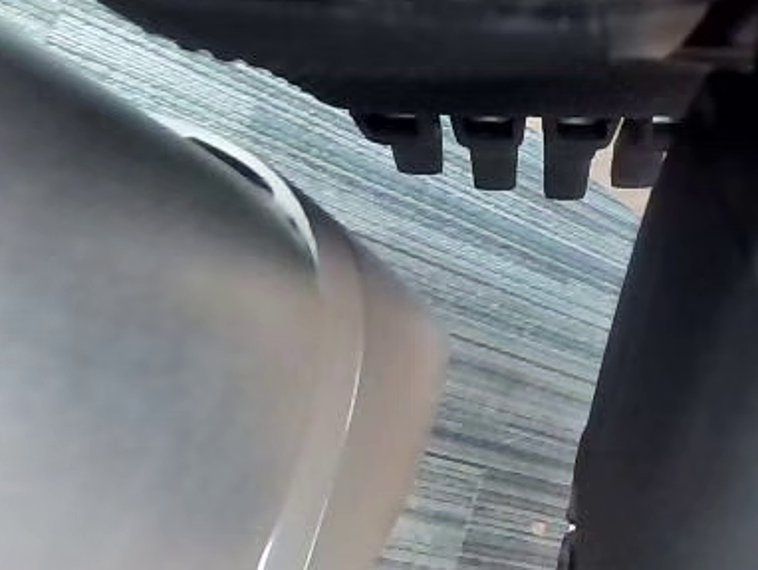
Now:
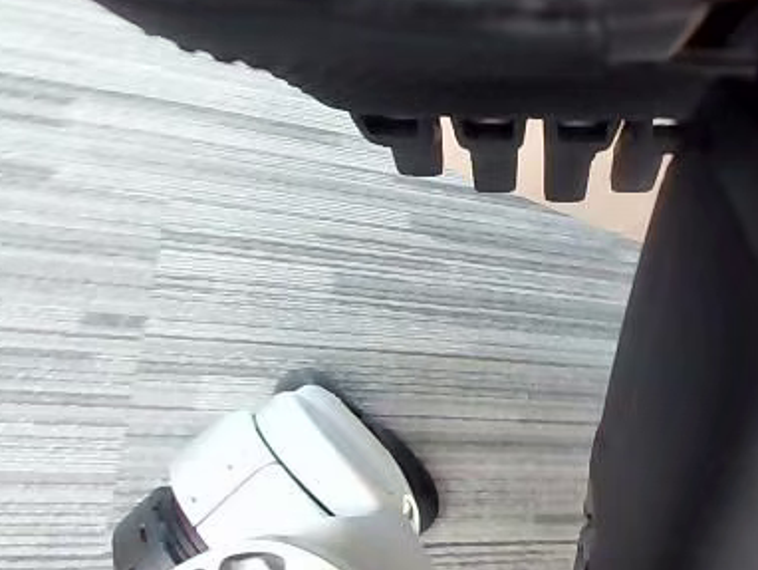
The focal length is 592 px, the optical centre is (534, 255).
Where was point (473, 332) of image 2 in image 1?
[395, 215]
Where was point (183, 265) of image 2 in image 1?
[85, 35]
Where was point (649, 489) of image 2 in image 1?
on the gripper
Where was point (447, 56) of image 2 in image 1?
on the gripper
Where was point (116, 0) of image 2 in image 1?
on the gripper
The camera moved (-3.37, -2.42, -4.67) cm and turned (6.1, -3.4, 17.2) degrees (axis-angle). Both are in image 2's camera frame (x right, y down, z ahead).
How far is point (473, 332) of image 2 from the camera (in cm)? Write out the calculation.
Match in image 1: (395, 215)
Lens distortion: small
Without the rotation = (395, 215) rotated by (-6.1, 3.4, -17.2) degrees = (435, 315)
Shift in x = 435 − 473 = -38 px
Pixels from centre = 435 − 534 = -99 px
Depth = (focal length × move right − pixels from centre × move ahead) ÷ shift = (592 × (-3.37) − (-99) × (-4.67)) ÷ (-38) = (-1995.04 − 462.33) ÷ (-38) = -2457.37 ÷ (-38) = 64.7 cm
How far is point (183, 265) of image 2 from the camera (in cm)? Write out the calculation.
Match in image 1: (85, 35)
Lens distortion: small
Without the rotation = (85, 35) rotated by (-6.1, 3.4, -17.2) degrees = (114, 238)
Shift in x = 114 − 183 = -69 px
Pixels from centre = 114 − 534 = -420 px
Depth = (focal length × move right − pixels from centre × move ahead) ÷ shift = (592 × (-3.37) − (-420) × (-4.67)) ÷ (-69) = (-1995.04 − 1961.4) ÷ (-69) = -3956.44 ÷ (-69) = 57.3 cm
